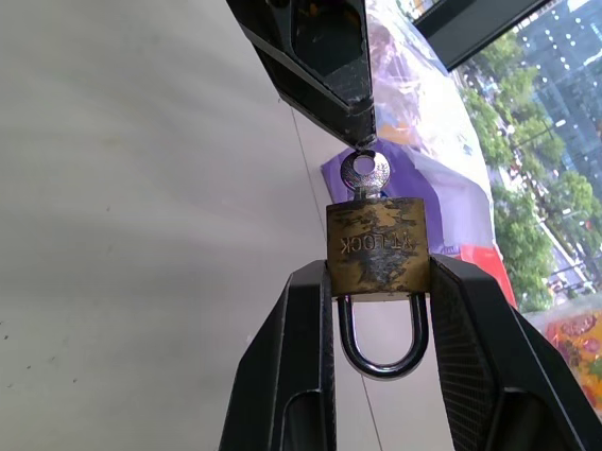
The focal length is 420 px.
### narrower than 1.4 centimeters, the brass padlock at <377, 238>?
No.

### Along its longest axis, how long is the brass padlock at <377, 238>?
About 5.9 centimeters.

